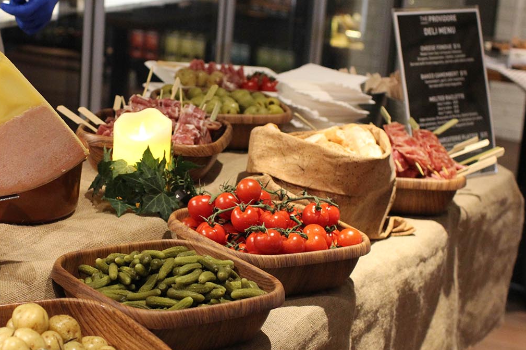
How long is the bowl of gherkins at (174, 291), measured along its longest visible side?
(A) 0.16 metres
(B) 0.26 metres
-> (B)
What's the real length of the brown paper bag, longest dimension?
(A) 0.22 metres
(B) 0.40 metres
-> (A)
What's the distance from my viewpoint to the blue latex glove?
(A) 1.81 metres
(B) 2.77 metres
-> (A)
